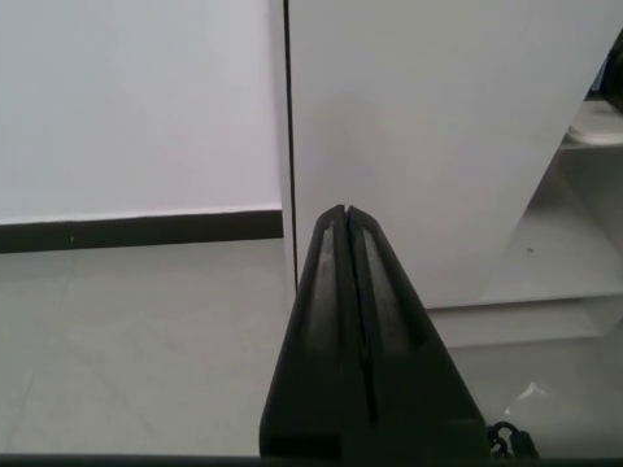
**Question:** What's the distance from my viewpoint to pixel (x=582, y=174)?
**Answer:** About 624 millimetres.

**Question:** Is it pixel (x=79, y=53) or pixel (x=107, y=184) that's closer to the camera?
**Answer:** Pixel (x=79, y=53).

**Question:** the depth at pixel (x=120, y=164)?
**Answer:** About 608 millimetres.

